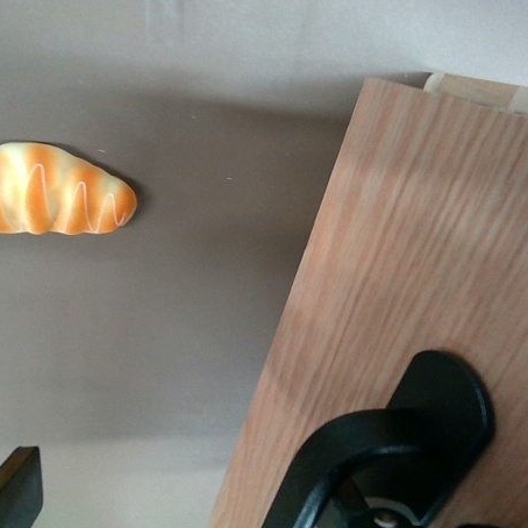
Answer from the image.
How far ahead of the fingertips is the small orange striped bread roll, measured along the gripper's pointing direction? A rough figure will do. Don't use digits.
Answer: one hundred forty-one millimetres
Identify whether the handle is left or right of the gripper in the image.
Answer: right
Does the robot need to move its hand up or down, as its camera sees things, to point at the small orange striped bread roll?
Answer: up
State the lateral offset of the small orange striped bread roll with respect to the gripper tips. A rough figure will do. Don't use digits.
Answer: left: ninety-nine millimetres
